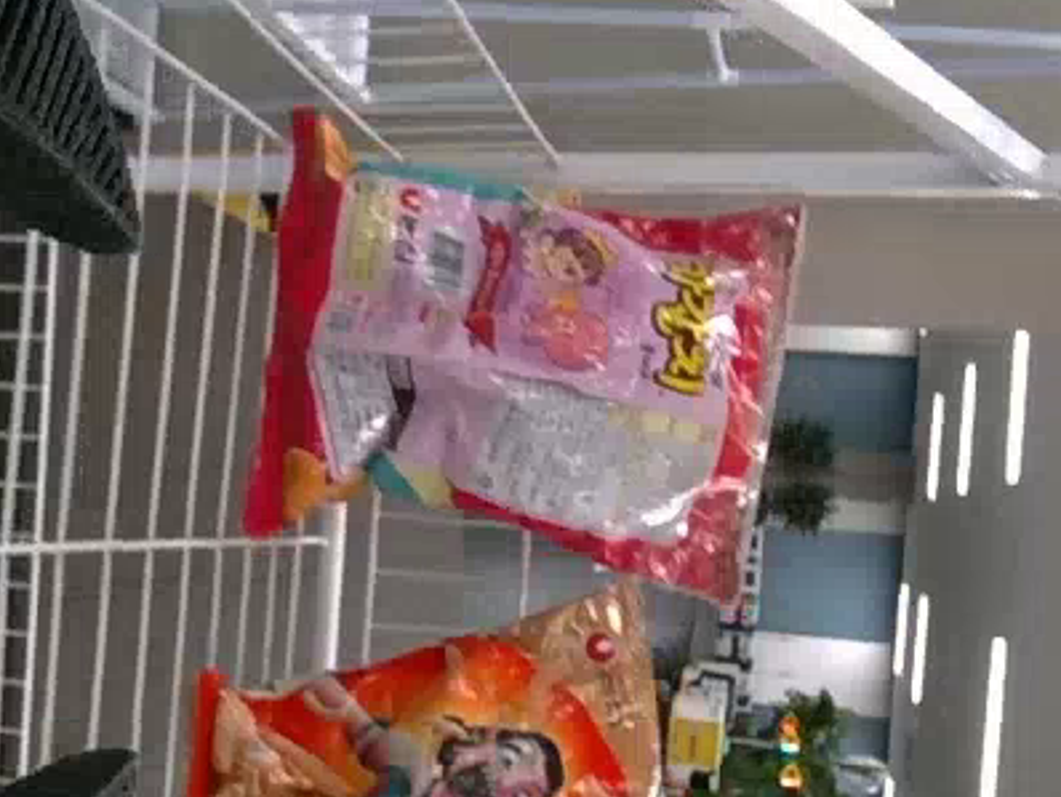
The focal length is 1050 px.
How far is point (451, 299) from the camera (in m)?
0.418
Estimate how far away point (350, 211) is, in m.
0.417
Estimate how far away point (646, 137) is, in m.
1.531
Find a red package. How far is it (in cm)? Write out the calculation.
Pixel: (553, 369)
Edge pixels: (278, 321), (772, 393)
Span in pixels = sqrt((772 - 278)**2 + (393 - 321)**2) = 499 px
True span ~ 21.1 cm
Distance from the camera = focal length * true span / span in pixels = 1050 * 21.1 / 499 = 44.4 cm
